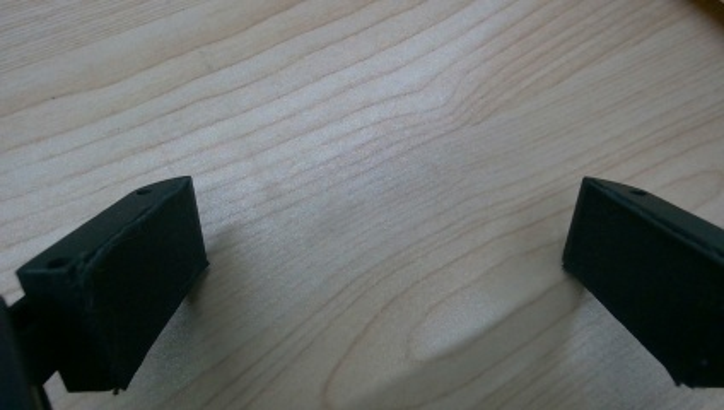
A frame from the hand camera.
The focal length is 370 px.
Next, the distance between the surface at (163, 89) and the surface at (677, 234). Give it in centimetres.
13.3
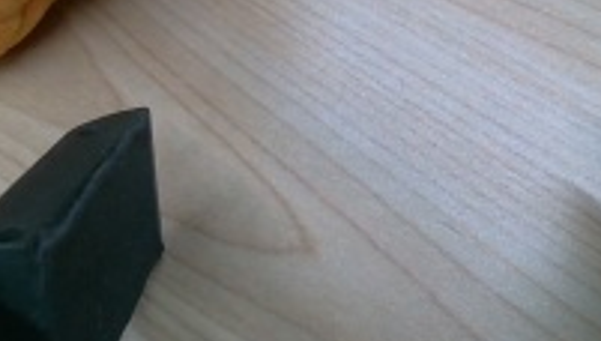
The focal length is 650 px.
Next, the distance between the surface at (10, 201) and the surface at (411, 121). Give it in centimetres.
6.9
